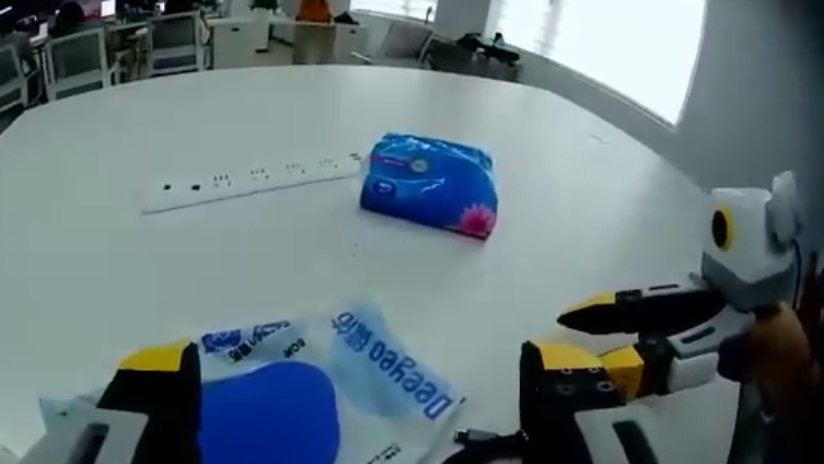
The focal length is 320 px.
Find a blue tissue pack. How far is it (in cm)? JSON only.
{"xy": [428, 181], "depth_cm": 30.6}
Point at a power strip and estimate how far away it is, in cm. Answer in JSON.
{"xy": [173, 193], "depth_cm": 28.6}
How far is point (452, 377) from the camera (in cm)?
17.9
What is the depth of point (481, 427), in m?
0.150
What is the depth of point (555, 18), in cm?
176.0
